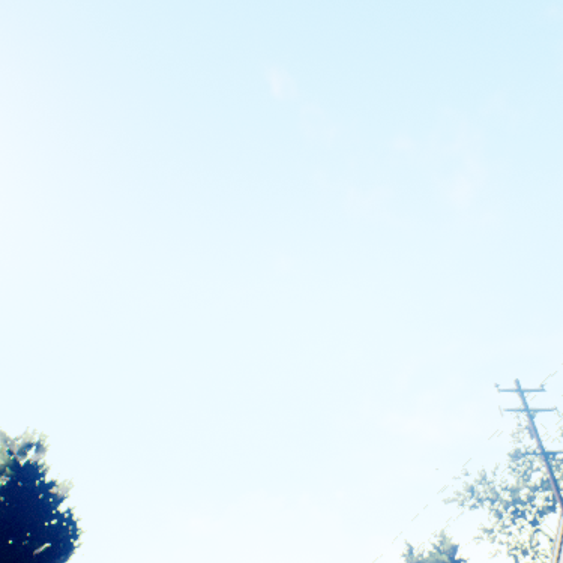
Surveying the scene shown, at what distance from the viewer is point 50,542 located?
20.2 meters

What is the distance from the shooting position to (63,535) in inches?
803

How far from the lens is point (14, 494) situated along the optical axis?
2087 cm

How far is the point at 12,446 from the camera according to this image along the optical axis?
931 inches

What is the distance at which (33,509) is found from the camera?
21136mm

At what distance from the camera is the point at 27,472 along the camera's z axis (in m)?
22.6

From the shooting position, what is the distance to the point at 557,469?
42.1m

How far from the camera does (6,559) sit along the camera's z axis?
769 inches

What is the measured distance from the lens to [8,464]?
22163mm
